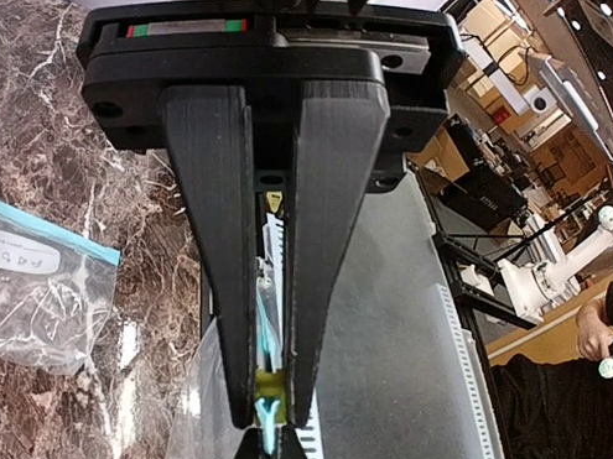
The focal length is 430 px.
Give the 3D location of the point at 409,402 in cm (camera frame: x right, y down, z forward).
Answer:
(13.2, 21.6, 49.4)

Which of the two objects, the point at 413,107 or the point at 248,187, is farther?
the point at 413,107

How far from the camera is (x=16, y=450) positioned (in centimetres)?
19.9

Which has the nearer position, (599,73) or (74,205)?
(74,205)

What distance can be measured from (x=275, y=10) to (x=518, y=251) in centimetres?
343.1

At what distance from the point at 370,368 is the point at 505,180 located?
3.555 metres

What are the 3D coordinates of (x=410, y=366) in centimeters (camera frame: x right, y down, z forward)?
(14.1, 18.2, 53.7)

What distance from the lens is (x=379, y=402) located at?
457 millimetres

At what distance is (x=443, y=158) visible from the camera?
11.386ft

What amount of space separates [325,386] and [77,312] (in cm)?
25.2

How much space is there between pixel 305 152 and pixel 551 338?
7.794ft

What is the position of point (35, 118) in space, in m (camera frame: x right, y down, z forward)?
(-0.261, -0.108, 0.343)

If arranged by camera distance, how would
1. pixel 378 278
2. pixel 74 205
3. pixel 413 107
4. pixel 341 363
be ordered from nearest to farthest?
1. pixel 413 107
2. pixel 74 205
3. pixel 341 363
4. pixel 378 278

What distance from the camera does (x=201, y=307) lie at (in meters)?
0.370

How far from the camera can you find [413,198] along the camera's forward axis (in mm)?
863

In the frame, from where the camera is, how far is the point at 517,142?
196.40 inches

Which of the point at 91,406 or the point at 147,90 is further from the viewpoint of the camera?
the point at 91,406

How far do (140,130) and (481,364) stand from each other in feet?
2.388

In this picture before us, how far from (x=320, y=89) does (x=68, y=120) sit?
0.382 m

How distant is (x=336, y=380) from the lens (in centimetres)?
43.1

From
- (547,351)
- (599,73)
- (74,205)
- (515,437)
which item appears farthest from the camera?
(599,73)

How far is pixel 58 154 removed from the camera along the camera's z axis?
34.4 centimetres

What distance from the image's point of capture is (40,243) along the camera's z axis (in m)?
0.256
